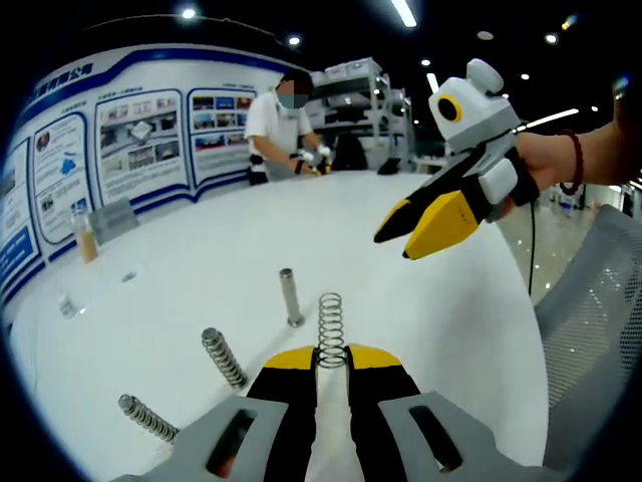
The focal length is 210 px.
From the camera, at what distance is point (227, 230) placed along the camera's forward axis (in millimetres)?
469

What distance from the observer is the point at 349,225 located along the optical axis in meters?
0.44

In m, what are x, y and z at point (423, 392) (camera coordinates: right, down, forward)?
(0.071, 0.105, 0.116)

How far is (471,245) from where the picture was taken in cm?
31.8

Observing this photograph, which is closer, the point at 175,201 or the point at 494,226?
the point at 494,226

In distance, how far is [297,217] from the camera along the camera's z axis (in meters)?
0.52

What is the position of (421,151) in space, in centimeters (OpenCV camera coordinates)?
(217.2, -215.7, 414.7)

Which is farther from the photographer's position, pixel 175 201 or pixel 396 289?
pixel 175 201

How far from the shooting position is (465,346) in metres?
0.14

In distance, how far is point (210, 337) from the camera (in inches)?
4.30

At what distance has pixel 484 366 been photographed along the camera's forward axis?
0.12 m

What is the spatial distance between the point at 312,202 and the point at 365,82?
7.157 feet

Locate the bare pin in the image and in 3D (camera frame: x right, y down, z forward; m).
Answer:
(292, 295), at (-0.029, 0.043, 0.180)

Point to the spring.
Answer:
(330, 325)

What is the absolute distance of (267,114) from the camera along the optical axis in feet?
3.92

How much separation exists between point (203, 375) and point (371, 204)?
1.856 feet

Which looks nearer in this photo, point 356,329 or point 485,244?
point 356,329

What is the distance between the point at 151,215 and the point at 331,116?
217.6cm

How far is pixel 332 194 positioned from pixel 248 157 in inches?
82.51
